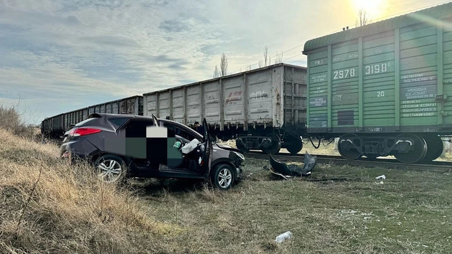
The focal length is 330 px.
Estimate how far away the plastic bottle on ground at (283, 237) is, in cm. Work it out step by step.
Edge pixels: (275, 241), (291, 233)
Real size ≈ 20.6 cm
Apparent size = √((291 − 275)² + (241 − 233)²) = 18 px
Distance = focal length × real size / apparent size = 330 × 20.6 / 18 = 377.7 cm
